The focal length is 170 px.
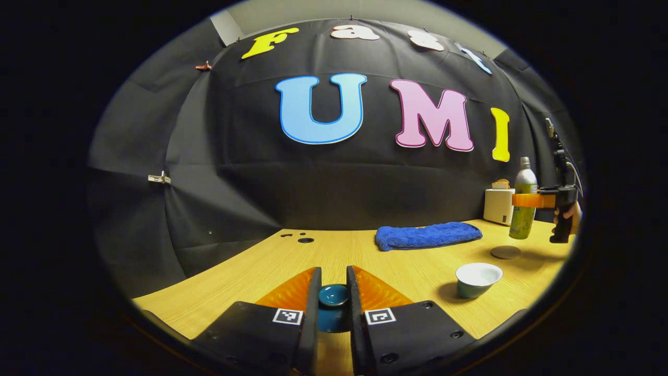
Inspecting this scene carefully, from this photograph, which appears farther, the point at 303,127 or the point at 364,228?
the point at 364,228

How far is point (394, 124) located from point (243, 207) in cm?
66.9

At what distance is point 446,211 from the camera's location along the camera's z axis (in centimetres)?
58.2

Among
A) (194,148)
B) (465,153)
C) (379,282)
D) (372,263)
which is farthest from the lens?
(465,153)

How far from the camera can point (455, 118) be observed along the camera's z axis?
0.474 meters

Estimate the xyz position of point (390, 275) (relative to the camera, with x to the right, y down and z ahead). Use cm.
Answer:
(11.6, 18.9, 28.2)

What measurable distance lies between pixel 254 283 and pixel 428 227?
1.892 ft

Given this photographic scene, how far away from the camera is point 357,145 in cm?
54.2

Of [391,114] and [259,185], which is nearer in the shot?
[391,114]

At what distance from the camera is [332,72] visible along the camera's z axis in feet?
1.567

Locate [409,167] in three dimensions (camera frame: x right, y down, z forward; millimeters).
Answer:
(279, -101, 552)

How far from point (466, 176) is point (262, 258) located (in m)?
0.802

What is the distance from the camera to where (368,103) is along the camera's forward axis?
50.2 centimetres

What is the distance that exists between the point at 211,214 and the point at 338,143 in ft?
1.830

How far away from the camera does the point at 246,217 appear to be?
60.4 centimetres

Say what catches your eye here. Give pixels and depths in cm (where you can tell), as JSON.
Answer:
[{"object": "wooden table", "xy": [251, 282], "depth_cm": 24.1}, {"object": "bottle", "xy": [524, 180]}, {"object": "small teal teacup lid", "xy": [334, 296], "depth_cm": 9.5}, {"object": "uncovered teacup", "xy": [477, 279]}, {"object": "round dark coaster", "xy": [504, 253]}, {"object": "blue towel", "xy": [426, 235], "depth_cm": 43.7}]

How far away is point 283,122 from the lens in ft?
1.682

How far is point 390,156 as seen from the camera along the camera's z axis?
0.546 meters
